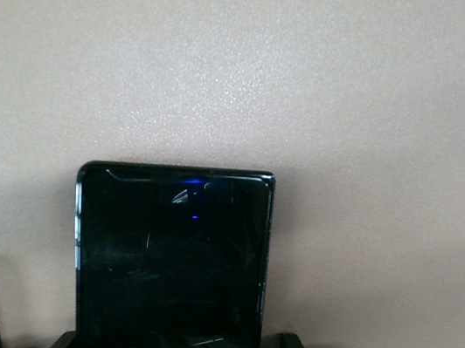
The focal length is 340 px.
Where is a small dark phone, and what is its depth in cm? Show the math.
Pixel: (173, 239)
Edges: (77, 290), (264, 290)
Span in pixels = 264 - 77 = 187 px
Real span ≈ 6.6 cm
Depth = focal length · real span / span in pixels = 340 · 6.6 / 187 = 12.0 cm
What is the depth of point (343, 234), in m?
0.13
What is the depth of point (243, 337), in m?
0.12
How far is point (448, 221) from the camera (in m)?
0.13
